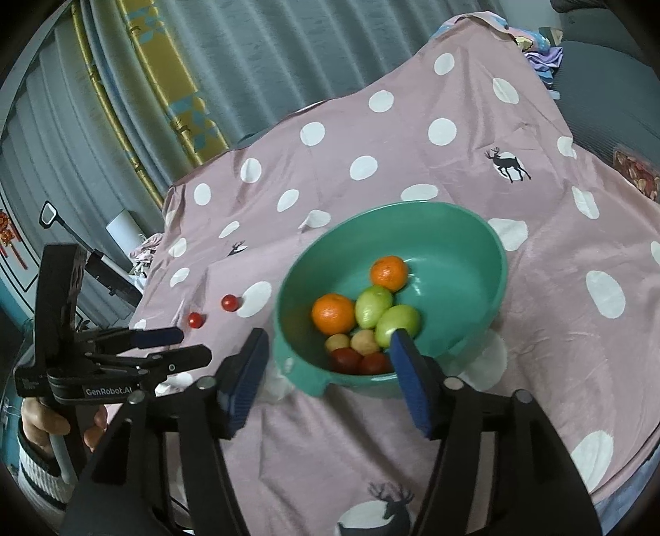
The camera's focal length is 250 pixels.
What's the camera depth reading for the spot at (244, 75)? (Unit: cm) Reply in plain English.
=> Roughly 78.8 cm from the viewpoint.
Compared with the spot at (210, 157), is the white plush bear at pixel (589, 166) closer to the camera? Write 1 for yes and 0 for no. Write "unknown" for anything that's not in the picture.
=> unknown
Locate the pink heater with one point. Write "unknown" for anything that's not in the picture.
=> unknown
Give a pixel on the green bowl, and its distance along the optical axis in cm. Write "unknown" for anything that's not in the picture.
=> (412, 208), 26.2 cm
what is distance between the pink dotted cloth at pixel (453, 136) and the spot at (188, 309)
(Unit: cm) Reply in plain English. Write "unknown" for anything that's not in the picture.
=> They're about 62.6 cm apart.
